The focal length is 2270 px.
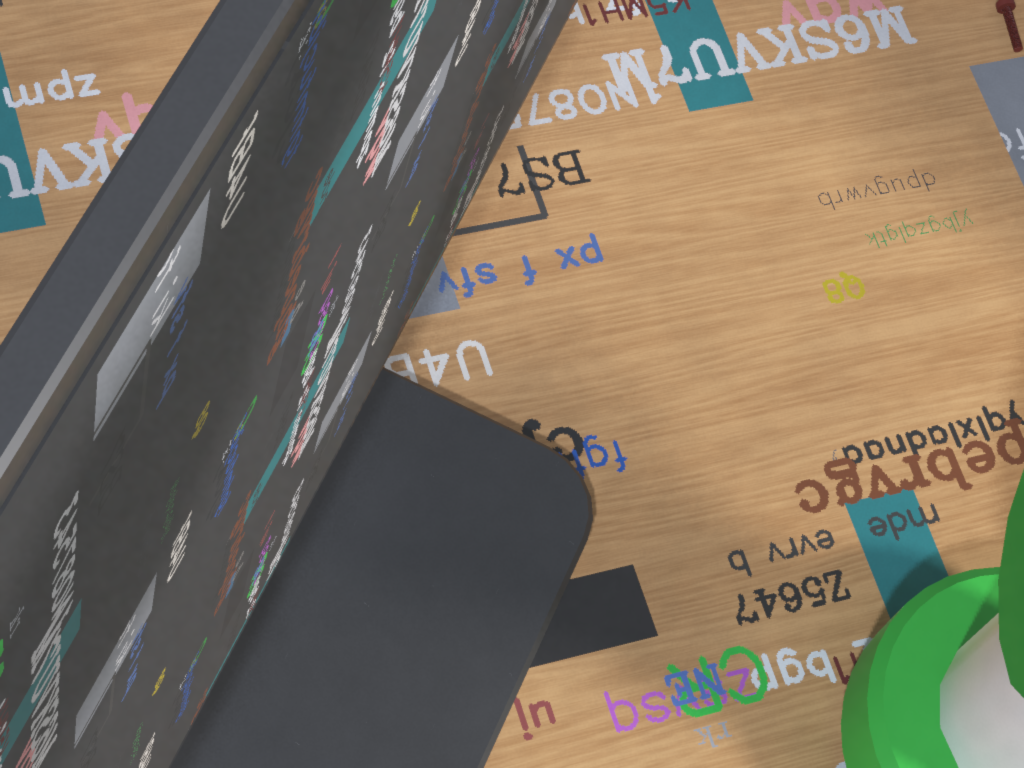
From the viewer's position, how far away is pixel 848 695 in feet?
2.475

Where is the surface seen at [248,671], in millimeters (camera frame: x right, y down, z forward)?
(-83, 91, 718)

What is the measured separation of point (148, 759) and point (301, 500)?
0.099 m

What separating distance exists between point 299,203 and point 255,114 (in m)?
0.072

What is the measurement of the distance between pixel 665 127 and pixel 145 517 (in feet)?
1.702

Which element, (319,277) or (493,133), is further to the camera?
(493,133)

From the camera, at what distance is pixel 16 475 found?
0.257m

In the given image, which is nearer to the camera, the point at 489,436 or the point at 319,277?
the point at 319,277

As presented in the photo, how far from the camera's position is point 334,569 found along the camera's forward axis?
73.9cm

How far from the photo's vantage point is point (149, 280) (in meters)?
0.276

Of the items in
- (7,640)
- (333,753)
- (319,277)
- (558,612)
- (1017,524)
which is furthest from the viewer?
(558,612)

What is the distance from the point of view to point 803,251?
2.755 feet

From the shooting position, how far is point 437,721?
723 mm

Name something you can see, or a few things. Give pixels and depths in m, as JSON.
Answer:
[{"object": "bolt", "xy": [1010, 22], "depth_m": 0.899}]

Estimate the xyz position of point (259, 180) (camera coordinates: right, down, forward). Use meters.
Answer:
(-0.035, -0.029, 0.318)

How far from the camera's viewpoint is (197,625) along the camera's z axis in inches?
20.06

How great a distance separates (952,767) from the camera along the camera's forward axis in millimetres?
722

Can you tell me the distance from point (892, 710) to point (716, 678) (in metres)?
0.062
